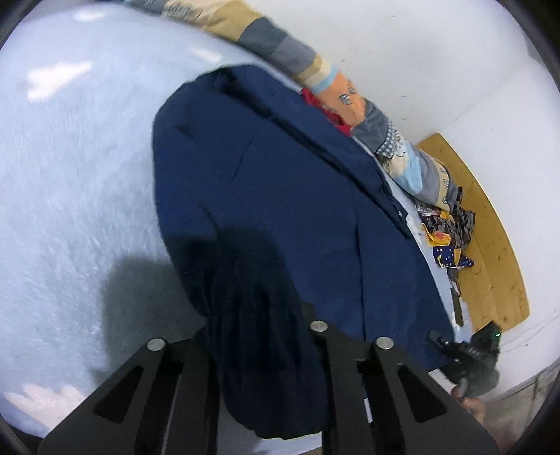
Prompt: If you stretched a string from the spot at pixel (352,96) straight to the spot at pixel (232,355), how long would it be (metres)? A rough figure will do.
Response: 0.76 metres

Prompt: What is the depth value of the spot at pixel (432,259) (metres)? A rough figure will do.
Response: 0.65 metres

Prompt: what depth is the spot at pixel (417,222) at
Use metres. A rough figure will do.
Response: 0.71 metres

